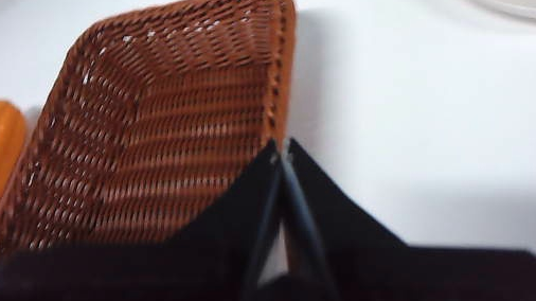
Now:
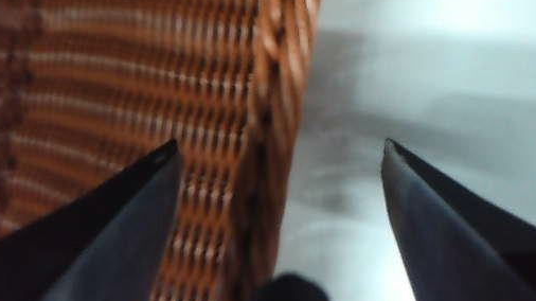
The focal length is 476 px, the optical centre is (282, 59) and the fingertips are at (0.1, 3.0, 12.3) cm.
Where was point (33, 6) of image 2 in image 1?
[112, 158]
